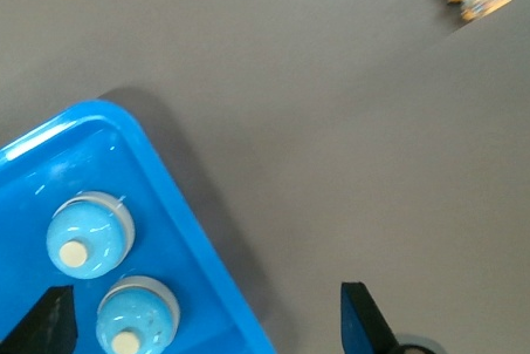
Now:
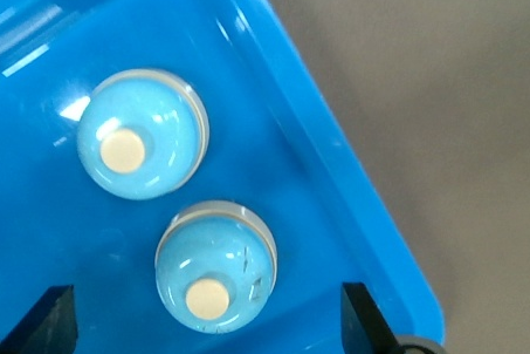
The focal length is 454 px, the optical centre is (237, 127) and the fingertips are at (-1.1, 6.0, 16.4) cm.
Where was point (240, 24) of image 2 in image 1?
[147, 176]
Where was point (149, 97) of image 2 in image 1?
[91, 217]
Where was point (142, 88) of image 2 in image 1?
[87, 211]
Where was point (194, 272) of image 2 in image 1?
[119, 326]
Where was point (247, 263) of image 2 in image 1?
[152, 321]
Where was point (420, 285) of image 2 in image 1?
[260, 340]
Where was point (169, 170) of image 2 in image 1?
[106, 258]
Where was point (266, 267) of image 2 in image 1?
[166, 322]
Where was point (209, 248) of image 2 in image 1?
[129, 310]
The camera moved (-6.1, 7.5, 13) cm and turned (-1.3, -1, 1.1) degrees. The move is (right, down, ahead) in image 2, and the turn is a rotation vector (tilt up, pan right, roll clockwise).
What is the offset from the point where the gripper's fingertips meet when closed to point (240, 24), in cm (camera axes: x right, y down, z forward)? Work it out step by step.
Same point in image 1: (147, 176)
Lens distortion: small
With the camera's turn undone = (147, 176) rotated by (1.3, 1, -1.1) degrees = (156, 167)
Disparity in y = 167 - 24 = 143 px
Pixels from centre = 167 - 127 = 40 px
Depth = (focal length * move down - pixels from centre * move ahead) / disparity = (454 * 7.5 - 40 * 13) / 143 = (3405 - 520) / 143 = 2885 / 143 = 20.2 cm
Right of the camera = (x - centre x) * depth / focal length = (240 - 237) * 20.2 / 454 = 0.1 cm
Down from the camera = (y - centre y) * depth / focal length = (24 - 127) * 20.2 / 454 = -4.6 cm
Offset = (right, down, depth) - fingertips = (0.1, -4.6, 20.2) - (-1.1, 6.0, 16.4) = (1.2, -10.6, 3.8) cm
Between the fingers? no
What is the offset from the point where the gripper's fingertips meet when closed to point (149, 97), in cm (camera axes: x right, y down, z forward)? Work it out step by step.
Same point in image 1: (91, 217)
Lens distortion: small
With the camera's turn undone = (91, 217) rotated by (1.3, 1, -1.1) degrees = (102, 209)
Disparity in y = 209 - 97 = 112 px
Pixels from centre = 209 - 127 = 82 px
Depth = (focal length * move down - pixels from centre * move ahead) / disparity = (454 * 7.5 - 82 * 13) / 112 = (3405 - 1066) / 112 = 2339 / 112 = 20.9 cm
Right of the camera = (x - centre x) * depth / focal length = (149 - 237) * 20.9 / 454 = -4.1 cm
Down from the camera = (y - centre y) * depth / focal length = (97 - 127) * 20.9 / 454 = -1.4 cm
Offset = (right, down, depth) - fingertips = (-4.1, -1.4, 20.9) - (-1.1, 6.0, 16.4) = (-3.0, -7.4, 4.5) cm
Between the fingers? no
